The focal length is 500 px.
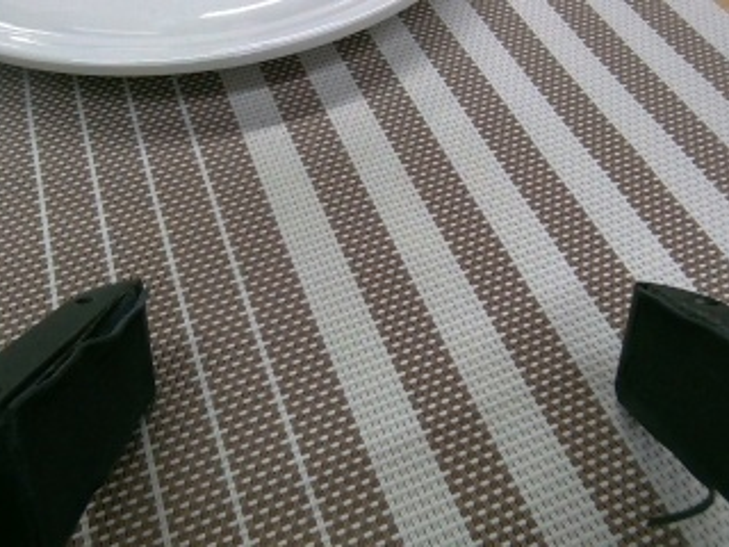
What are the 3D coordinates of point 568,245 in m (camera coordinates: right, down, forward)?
(0.046, -0.006, 0.114)

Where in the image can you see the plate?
(140, 28)

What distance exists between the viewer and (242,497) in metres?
0.087

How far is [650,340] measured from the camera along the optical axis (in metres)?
0.080

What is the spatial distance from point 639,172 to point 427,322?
68 millimetres

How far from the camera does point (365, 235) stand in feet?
0.370

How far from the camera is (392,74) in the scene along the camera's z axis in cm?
13.7

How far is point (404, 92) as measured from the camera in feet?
0.440

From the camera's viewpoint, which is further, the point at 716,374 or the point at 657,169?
the point at 657,169

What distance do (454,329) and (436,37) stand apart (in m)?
0.090

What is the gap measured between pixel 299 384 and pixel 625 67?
0.125 metres

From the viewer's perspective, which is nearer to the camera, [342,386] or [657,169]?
[342,386]

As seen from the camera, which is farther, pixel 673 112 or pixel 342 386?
pixel 673 112

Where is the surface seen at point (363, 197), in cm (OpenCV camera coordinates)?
(0.0, -1.8, 11.8)

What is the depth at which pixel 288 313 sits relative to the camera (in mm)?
103

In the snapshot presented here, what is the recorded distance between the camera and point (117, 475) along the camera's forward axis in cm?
8.7

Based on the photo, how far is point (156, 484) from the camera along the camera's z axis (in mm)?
87

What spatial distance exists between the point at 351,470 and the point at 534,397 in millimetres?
38
